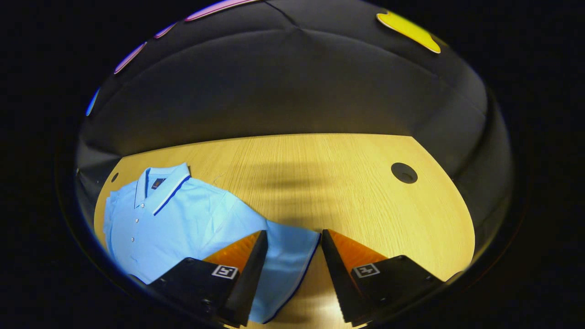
Between the spot at pixel (339, 115) and the spot at pixel (263, 243), what's closest to the camera?
the spot at pixel (263, 243)

How far is the spot at pixel (397, 150) from where the picture was taken? No need to be exact. Don't use digits.
ten inches

Not the pixel distance, the real one: how far is the spot at pixel (413, 148) from the spot at pixel (339, 115)? No need to be exact. Don't use digits.
eight inches

is the spot at pixel (367, 260) nearer to camera compared to the spot at pixel (413, 148)
Answer yes or no.
yes

